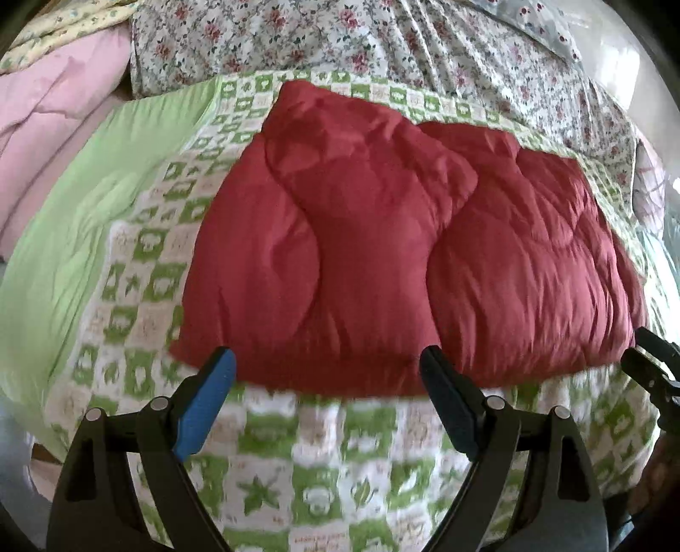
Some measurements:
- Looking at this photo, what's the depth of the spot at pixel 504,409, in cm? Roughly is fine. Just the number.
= 6
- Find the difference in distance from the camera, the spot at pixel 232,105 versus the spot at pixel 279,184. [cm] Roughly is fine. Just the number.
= 27
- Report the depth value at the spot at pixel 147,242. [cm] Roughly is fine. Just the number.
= 24
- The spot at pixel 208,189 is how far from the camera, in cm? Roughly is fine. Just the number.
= 29
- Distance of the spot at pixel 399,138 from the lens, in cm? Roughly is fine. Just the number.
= 20
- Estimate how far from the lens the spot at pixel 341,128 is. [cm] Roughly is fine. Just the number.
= 20
